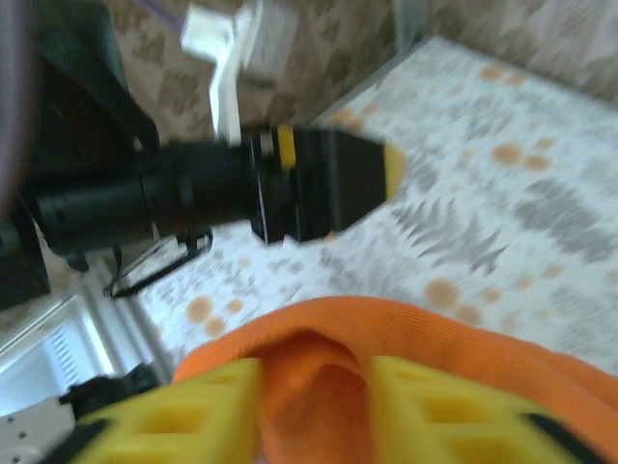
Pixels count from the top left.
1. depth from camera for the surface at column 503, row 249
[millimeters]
473 millimeters.
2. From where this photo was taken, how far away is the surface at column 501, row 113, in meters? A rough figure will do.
0.58 meters.
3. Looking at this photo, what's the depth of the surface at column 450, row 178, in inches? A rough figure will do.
21 inches.
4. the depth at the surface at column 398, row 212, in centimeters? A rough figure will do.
54 centimeters.
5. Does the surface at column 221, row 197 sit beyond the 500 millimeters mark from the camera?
Nope.
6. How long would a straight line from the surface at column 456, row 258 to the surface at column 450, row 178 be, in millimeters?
129 millimeters.
